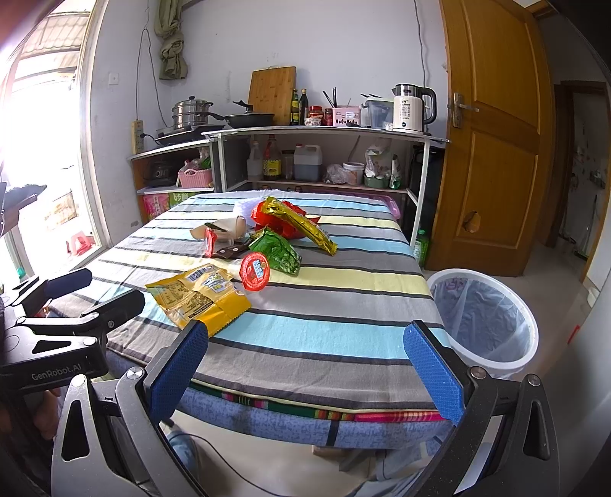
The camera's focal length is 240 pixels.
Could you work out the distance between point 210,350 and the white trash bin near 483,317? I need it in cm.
~51.3 centimetres.
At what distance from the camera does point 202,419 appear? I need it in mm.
~153 millimetres.
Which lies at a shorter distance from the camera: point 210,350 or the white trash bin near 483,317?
Point 210,350.
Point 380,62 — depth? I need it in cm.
~102.5 centimetres.
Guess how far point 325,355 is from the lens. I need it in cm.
~20.0 centimetres.
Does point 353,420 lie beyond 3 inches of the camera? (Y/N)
Y.
